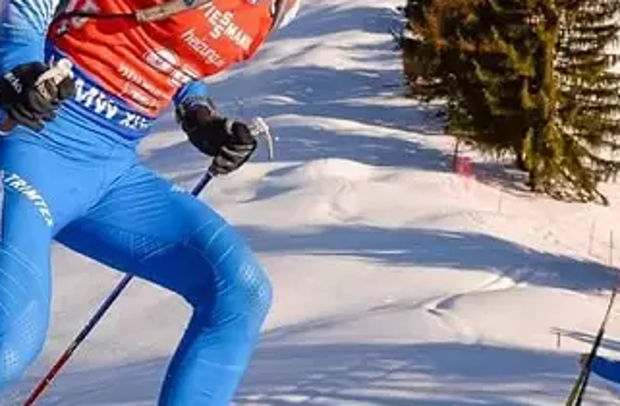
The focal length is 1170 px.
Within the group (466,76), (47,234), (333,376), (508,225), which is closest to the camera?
(47,234)

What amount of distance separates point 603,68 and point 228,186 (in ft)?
34.7

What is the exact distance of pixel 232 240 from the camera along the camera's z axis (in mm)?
3300

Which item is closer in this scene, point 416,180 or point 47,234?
point 47,234

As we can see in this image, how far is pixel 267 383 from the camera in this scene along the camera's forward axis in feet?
51.0

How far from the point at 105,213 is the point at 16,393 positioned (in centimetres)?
1428

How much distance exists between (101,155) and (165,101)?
0.27m

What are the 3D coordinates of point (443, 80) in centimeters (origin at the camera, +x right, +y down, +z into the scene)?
(394, -363, 3477)

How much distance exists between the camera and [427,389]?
15.0 metres

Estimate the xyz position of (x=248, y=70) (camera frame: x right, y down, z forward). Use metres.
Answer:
(-2.52, -5.39, 47.72)

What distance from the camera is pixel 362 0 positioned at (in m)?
59.0

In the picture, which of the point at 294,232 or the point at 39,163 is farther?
the point at 294,232

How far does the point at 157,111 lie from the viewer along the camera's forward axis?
3353 mm

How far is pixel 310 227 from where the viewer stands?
24647 millimetres

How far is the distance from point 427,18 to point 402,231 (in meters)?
14.4

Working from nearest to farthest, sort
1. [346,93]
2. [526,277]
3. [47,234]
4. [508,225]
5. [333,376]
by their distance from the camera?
1. [47,234]
2. [333,376]
3. [526,277]
4. [508,225]
5. [346,93]

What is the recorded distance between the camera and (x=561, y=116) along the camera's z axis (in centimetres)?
3083

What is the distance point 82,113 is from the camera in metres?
3.15

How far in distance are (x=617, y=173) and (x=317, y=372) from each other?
1764 cm

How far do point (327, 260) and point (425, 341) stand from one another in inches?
206

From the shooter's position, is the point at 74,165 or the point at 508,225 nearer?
the point at 74,165

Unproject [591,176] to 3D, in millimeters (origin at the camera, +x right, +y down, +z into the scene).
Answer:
(7399, -687, 30911)

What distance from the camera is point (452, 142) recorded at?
113ft
